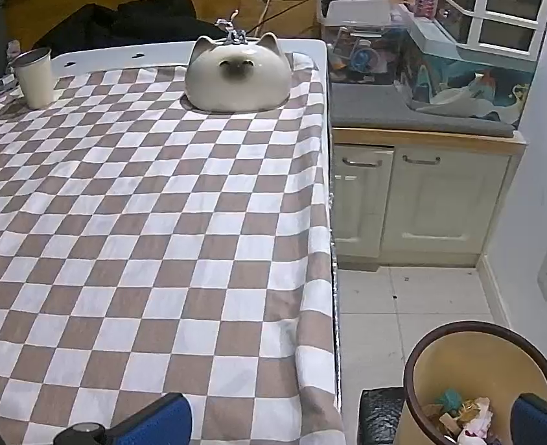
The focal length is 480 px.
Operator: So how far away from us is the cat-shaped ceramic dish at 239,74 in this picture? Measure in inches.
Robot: 28.9 in
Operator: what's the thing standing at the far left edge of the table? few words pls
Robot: a pale cup
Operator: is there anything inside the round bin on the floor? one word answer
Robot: Yes
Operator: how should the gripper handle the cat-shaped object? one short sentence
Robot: Grip its rounded sides gently and keep clear of the small figure on top.
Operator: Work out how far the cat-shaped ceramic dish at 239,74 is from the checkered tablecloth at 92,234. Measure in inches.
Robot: 13.7 in
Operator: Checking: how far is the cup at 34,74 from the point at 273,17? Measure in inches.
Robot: 39.9 in
